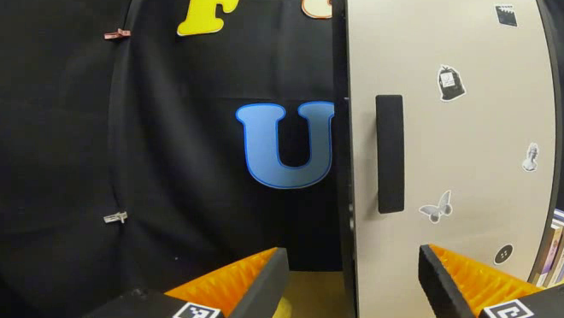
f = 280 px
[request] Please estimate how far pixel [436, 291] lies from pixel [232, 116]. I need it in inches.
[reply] 33.4 in
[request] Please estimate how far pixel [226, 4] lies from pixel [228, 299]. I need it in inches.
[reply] 41.3 in
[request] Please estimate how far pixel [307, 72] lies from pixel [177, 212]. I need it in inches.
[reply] 29.1 in
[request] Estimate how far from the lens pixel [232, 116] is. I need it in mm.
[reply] 887 mm
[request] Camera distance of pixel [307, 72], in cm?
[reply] 84.9 cm
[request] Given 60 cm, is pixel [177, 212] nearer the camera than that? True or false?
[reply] false
